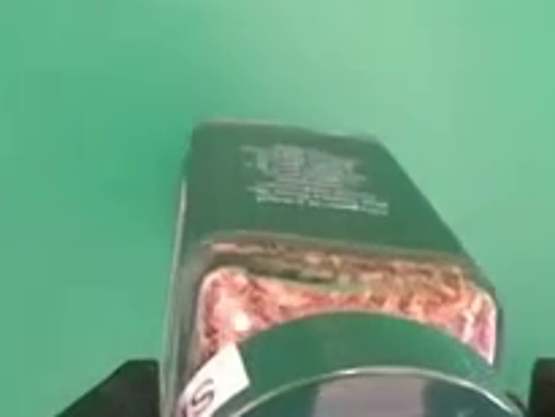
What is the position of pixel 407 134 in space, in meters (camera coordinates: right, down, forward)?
(0.036, -0.020, 0.245)

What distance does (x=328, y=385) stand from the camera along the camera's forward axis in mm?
82

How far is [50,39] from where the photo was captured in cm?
23.2

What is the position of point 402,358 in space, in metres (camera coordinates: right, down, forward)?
(0.012, 0.015, 0.085)

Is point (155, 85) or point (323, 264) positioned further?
point (155, 85)

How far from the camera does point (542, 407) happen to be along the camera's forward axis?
0.10 metres

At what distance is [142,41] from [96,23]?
1.3 cm

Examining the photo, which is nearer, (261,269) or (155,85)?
(261,269)

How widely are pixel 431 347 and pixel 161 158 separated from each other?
16.1cm

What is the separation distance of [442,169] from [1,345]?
0.13 m

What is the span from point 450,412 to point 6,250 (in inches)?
7.03

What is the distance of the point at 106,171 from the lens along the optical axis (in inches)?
9.39

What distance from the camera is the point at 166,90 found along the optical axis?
0.778 ft

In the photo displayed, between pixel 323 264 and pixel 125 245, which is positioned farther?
pixel 125 245

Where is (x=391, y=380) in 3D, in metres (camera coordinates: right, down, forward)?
(0.011, 0.016, 0.083)

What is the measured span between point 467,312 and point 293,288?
2.1 cm

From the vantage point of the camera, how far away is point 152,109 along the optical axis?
0.24 meters

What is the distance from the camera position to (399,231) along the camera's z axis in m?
0.12

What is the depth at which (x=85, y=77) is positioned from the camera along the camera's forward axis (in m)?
0.23

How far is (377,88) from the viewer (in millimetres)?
242

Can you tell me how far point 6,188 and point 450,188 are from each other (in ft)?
0.40
